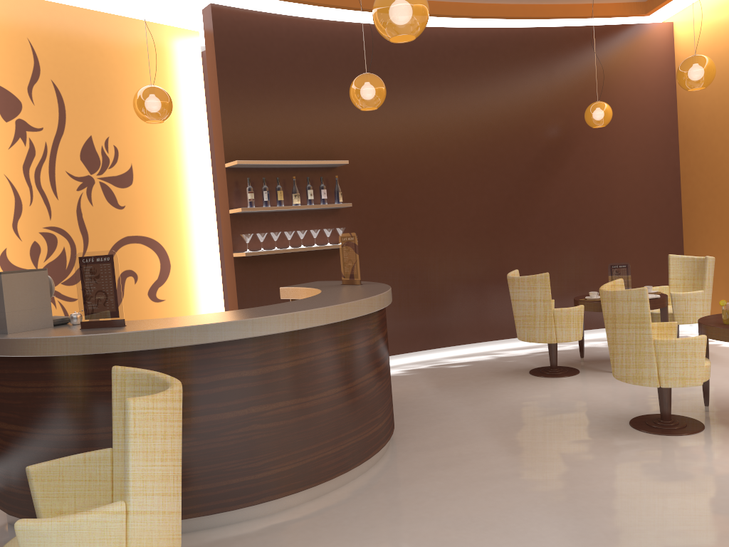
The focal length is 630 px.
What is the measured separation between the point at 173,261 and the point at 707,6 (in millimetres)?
6527

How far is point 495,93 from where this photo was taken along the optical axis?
24.5 feet

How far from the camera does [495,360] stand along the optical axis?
695 cm

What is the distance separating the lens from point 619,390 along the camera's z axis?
17.7ft

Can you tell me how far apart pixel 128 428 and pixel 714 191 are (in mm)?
7203

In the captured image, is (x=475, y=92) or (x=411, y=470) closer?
(x=411, y=470)

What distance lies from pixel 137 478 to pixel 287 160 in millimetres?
4785

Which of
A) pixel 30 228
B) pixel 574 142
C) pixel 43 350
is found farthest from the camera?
pixel 574 142

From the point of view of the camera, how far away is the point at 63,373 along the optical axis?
3254 millimetres

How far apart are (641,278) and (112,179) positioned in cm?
623

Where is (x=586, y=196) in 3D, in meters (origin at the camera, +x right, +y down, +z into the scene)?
(2.73, -0.95, 7.74)

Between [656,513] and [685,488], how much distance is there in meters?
0.38

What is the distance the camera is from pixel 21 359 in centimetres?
333

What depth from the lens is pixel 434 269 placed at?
7338 millimetres

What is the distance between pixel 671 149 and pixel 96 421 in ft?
24.0

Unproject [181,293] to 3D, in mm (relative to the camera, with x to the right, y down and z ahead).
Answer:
(-1913, 204, 6588)

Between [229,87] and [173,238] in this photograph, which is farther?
[173,238]

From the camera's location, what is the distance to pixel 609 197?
7.79 meters

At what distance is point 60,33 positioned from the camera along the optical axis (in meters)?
5.74

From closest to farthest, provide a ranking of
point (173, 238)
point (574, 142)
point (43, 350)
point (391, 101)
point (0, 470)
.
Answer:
point (43, 350)
point (0, 470)
point (173, 238)
point (391, 101)
point (574, 142)

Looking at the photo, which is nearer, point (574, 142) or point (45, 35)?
point (45, 35)

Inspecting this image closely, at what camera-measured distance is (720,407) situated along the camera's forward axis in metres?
4.72

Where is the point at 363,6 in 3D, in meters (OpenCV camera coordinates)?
(-0.01, -2.80, 6.63)
